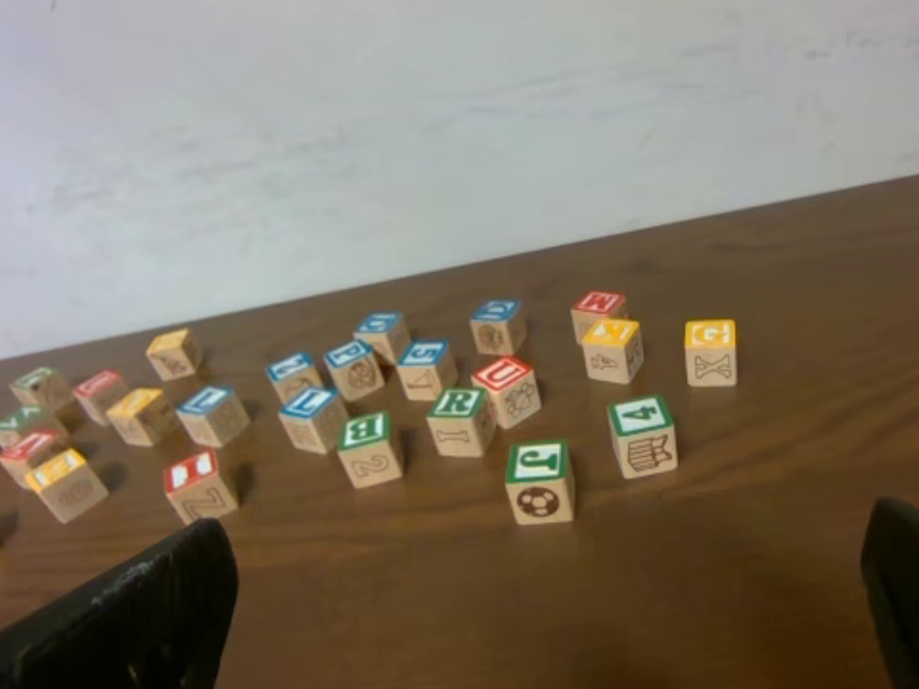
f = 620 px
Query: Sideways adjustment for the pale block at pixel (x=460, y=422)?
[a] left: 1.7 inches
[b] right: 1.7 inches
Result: [a] left: 1.7 inches
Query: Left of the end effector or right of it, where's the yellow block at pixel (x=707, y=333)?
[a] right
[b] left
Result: [a] right
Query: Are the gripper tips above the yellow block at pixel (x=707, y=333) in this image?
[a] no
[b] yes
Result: [a] no
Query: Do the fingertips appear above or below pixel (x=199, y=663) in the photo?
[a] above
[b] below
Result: [a] above
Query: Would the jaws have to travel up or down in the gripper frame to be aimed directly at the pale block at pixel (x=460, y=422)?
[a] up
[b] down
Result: [b] down
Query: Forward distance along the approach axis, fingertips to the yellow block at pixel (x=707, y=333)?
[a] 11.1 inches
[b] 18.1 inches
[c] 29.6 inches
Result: [a] 11.1 inches
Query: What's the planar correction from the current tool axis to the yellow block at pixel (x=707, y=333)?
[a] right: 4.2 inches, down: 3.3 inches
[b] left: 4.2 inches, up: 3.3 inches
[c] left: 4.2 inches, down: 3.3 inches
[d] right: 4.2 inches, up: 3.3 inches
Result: [a] right: 4.2 inches, down: 3.3 inches
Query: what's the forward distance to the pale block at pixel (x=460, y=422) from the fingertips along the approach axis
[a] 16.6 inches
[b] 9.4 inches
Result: [b] 9.4 inches
